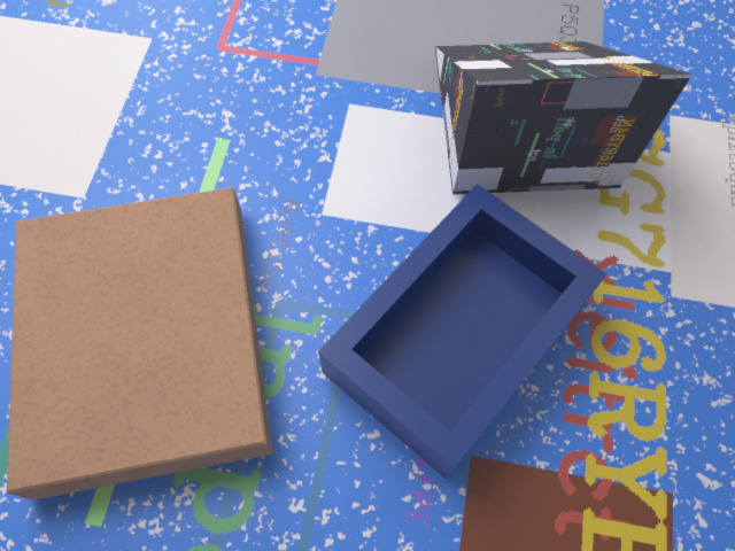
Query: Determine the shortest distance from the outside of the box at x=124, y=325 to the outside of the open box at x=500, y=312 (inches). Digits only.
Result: 0.9
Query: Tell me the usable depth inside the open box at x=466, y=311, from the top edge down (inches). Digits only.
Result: 0.7
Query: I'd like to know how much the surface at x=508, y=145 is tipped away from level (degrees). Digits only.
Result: 90
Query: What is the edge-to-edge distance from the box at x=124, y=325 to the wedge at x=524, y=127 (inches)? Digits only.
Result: 3.7
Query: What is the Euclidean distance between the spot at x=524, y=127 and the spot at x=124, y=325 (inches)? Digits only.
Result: 6.6
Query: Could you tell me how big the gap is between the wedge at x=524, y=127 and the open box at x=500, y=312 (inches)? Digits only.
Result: 0.4
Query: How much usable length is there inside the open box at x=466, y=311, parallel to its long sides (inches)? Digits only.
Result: 3.0
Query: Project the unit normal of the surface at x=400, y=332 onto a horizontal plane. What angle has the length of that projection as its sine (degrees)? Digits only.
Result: 0
